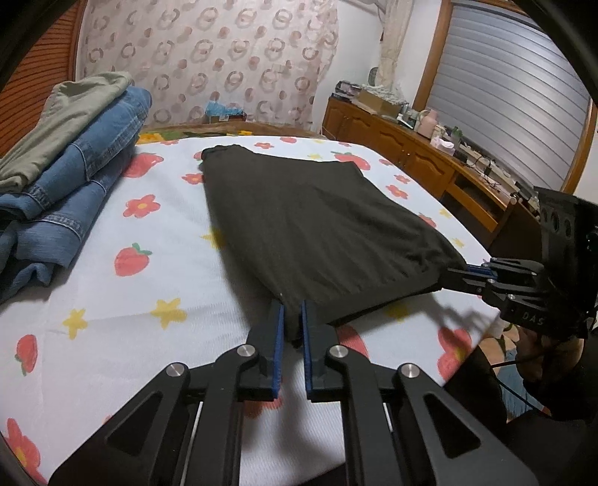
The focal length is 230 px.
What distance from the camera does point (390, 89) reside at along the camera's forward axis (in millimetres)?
1505

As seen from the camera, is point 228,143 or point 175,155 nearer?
point 175,155

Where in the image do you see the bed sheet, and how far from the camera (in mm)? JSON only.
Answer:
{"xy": [150, 292], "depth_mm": 135}

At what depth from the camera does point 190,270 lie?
6.12 inches

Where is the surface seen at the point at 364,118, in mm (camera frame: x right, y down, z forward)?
(550, -1014, 1499)

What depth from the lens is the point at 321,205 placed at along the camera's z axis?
0.23 metres

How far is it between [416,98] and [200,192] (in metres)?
1.99

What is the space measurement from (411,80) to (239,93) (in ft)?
4.73

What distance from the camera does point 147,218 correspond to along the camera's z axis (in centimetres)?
18.2

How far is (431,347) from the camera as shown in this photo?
148 mm

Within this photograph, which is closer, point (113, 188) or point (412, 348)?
point (412, 348)

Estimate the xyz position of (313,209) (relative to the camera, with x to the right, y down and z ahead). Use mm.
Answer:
(20, -41, 225)

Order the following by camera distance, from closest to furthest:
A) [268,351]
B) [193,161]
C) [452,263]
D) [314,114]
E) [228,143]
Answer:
[268,351] → [452,263] → [193,161] → [228,143] → [314,114]

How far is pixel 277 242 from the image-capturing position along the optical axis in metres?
0.18

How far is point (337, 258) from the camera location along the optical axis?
0.609 ft

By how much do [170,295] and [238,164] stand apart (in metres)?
0.19

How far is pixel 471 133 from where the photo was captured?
1110mm

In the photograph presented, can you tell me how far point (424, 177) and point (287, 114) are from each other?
1.26 meters

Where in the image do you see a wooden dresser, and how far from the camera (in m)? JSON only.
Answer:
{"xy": [430, 161], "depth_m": 1.121}
